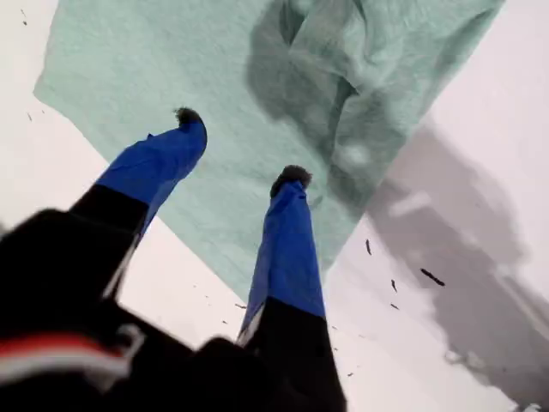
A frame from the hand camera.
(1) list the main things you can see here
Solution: gripper fingers, crumpled cloth, white surface, dark specks
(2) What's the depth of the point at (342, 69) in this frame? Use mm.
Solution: 201
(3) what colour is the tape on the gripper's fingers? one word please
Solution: blue
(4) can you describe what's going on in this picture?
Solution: a gripper with two taped fingers is held over a piece of pale green fabric, which is lying partly bunched up on a white surface. there are small dark bits scattered around on the surface, and shadows fall across the right side.
